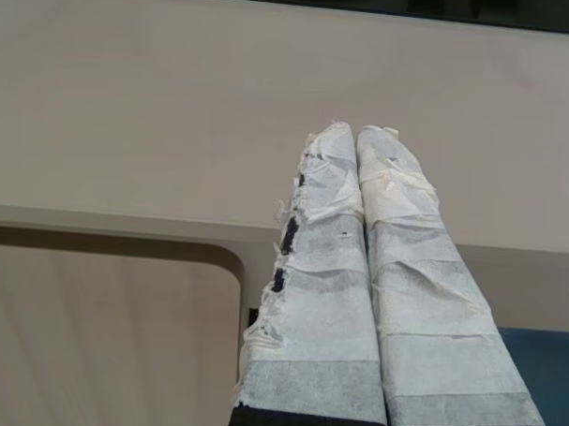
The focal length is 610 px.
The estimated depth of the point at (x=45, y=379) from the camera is 49.9 cm.
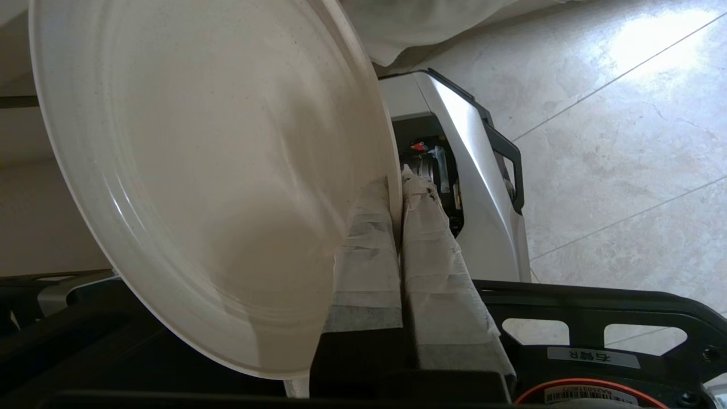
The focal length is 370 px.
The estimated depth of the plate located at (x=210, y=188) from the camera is 20.3 cm.
